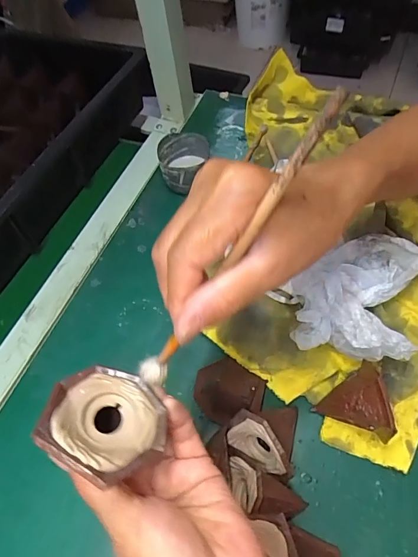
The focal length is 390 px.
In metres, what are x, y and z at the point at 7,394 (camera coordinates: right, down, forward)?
(-0.204, 0.118, 0.396)

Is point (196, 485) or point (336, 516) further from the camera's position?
point (336, 516)

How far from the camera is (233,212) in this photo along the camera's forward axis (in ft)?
0.572

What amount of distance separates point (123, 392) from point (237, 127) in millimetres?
474

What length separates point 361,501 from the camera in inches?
12.87

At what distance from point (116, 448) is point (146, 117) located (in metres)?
0.645

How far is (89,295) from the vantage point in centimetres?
45.4

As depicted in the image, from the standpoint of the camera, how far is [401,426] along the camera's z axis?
1.133 ft

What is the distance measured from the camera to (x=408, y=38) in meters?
1.974

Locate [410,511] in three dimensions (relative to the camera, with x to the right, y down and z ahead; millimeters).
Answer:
(164, 189, 318)

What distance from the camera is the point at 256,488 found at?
0.291 m

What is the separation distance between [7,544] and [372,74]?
2292 millimetres

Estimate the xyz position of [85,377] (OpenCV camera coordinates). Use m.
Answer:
(-0.070, 0.057, 0.223)

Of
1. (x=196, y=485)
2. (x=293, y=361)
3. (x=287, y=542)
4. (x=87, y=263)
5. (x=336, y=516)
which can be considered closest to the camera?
(x=196, y=485)

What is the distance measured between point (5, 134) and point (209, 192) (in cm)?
54.9

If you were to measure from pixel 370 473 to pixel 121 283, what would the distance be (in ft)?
1.034

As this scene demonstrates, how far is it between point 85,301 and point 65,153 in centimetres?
20.9

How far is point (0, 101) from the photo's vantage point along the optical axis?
0.640 metres

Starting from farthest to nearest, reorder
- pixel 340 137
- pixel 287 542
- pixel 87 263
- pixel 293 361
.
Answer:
pixel 340 137 > pixel 87 263 > pixel 293 361 > pixel 287 542

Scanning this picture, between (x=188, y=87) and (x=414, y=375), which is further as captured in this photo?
(x=188, y=87)

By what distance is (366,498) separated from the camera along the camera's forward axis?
327 mm

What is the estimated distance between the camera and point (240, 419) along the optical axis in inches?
12.93

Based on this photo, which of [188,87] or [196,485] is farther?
[188,87]
